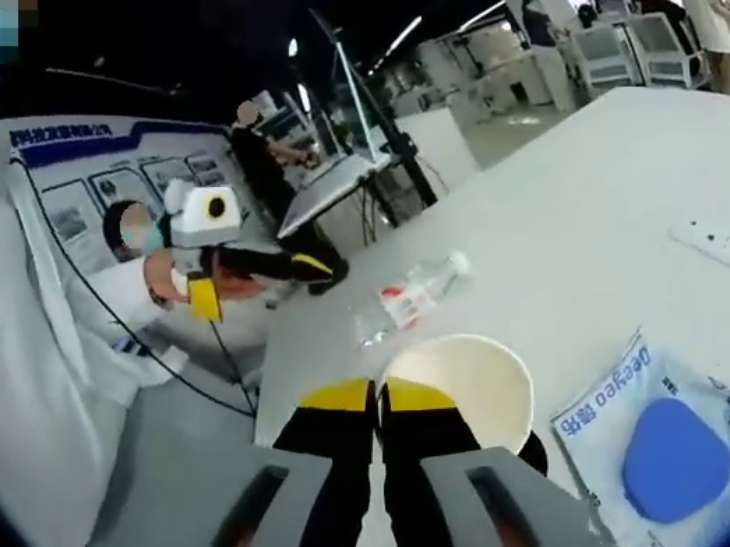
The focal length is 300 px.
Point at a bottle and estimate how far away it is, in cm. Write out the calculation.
Pixel: (397, 309)
Opposite edges: (398, 282), (421, 315)
Size in pixels = √((421 − 398)² + (315 − 282)²) = 40 px
Actual size ≈ 5.0 cm
Distance = focal length × actual size ÷ size in pixels = 300 × 5.0 ÷ 40 = 37.5 cm
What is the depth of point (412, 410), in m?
0.080
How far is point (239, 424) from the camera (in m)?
0.336
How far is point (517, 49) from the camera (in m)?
3.619
